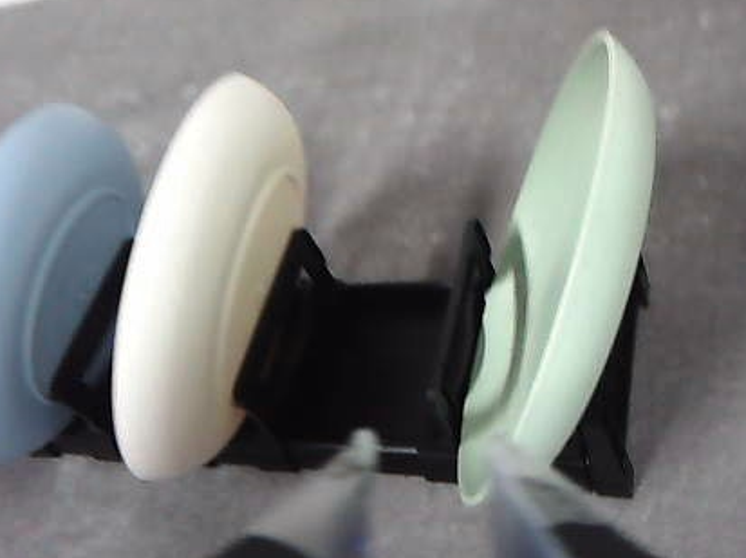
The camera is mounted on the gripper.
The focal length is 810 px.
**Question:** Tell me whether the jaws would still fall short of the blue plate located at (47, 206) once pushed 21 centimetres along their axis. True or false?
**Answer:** true

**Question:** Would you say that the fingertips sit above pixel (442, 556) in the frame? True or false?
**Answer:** True.

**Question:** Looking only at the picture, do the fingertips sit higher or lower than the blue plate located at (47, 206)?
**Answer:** In the picture, the fingertips appear lower than the blue plate located at (47, 206).

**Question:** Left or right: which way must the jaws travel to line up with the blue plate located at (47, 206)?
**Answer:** Hmm, left.

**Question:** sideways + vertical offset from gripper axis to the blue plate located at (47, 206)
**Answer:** Shift 18.7 centimetres left and 2.8 centimetres down.

